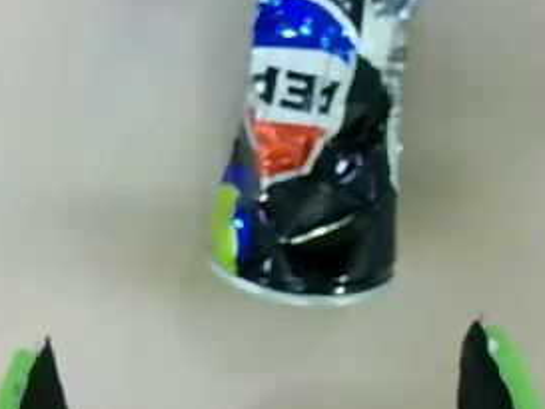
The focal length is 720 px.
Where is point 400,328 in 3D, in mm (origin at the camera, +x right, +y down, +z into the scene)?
(41, 40, 231)

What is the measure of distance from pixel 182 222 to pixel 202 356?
4.6 cm

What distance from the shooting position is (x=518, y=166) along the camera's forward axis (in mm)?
215

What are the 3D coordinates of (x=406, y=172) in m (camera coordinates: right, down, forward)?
(0.040, -0.009, 0.215)

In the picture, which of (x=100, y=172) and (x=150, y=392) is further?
(x=150, y=392)

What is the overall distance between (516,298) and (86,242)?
138 millimetres

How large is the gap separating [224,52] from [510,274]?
0.113 meters

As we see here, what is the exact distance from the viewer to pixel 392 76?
0.172 meters

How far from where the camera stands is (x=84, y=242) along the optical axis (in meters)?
0.221

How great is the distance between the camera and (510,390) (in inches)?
4.58

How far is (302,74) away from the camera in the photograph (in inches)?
6.39

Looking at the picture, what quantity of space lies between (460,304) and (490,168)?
0.045 metres

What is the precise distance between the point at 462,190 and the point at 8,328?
152 mm

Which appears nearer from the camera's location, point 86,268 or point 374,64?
point 374,64

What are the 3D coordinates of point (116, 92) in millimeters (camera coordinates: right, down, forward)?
(-45, -32, 207)

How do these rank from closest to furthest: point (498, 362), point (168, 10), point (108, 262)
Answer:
point (498, 362)
point (168, 10)
point (108, 262)

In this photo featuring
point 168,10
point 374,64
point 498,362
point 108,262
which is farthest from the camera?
point 108,262

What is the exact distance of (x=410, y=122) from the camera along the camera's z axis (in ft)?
0.690

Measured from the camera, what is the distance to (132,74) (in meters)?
0.206

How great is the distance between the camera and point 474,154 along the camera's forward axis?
0.214 meters

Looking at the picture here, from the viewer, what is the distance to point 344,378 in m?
0.236

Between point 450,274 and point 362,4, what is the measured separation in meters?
0.100

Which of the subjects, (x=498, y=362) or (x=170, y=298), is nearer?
(x=498, y=362)
